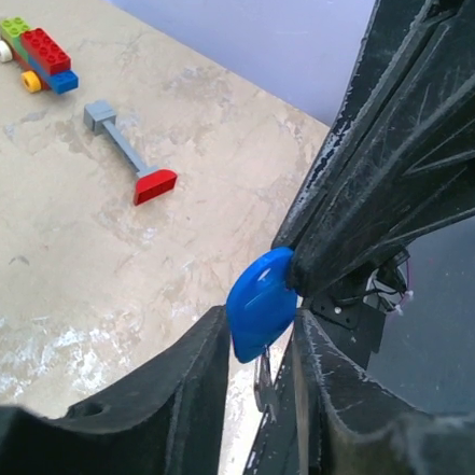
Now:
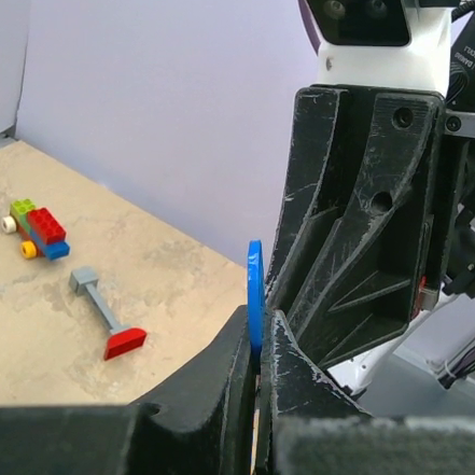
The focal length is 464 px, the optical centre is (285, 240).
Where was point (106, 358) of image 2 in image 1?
[136, 203]
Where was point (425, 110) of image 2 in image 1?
moved
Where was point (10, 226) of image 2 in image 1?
[4, 53]
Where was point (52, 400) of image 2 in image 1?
[86, 248]
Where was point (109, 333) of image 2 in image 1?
[136, 176]
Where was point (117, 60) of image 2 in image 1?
out of view
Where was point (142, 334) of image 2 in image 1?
[172, 176]
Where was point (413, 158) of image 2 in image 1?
moved
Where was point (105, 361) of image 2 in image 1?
[135, 206]
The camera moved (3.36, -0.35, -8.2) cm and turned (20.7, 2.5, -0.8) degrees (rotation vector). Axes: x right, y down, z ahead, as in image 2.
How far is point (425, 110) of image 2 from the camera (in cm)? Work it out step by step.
Match in image 1: it moved, so can't triangulate
Depth ≈ 16.7 cm
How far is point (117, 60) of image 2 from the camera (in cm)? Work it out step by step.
Match in image 1: out of view, so can't triangulate
Depth ≈ 84.1 cm
